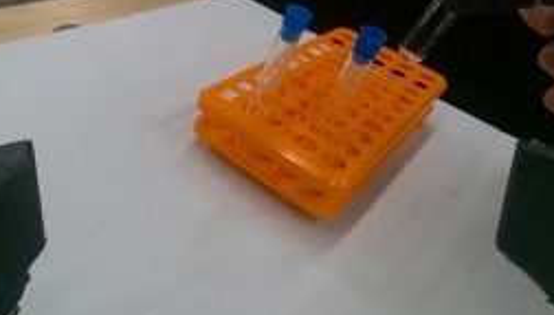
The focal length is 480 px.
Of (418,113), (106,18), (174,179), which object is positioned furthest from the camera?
(106,18)

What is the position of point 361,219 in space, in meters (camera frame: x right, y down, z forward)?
(0.061, 0.045, 0.360)

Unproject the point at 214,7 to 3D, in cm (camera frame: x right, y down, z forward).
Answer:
(-7.9, -18.6, 58.4)

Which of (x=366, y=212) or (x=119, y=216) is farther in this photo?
(x=366, y=212)

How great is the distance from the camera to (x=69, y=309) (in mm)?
234

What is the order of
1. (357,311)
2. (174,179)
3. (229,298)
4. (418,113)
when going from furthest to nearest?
(418,113) > (174,179) > (357,311) > (229,298)

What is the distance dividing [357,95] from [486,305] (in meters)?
0.181

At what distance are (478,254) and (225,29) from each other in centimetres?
34.8

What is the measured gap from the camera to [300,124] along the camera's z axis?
34.4 centimetres

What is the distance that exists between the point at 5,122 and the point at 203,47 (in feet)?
0.756

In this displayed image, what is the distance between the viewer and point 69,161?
0.312 m

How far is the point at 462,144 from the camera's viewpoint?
1.613 ft

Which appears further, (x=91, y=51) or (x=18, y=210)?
(x=91, y=51)

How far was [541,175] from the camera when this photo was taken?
0.294 ft

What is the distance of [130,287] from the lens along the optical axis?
255 mm

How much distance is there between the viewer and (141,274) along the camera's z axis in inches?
10.38

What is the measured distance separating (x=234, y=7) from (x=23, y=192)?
559 mm

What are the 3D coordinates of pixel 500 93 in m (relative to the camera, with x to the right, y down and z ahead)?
(0.463, -0.135, 1.059)

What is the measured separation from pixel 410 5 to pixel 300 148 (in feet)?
2.979

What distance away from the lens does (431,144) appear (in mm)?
475

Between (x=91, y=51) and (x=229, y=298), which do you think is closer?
(x=229, y=298)

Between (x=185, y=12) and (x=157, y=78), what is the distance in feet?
0.536

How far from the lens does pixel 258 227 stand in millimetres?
321
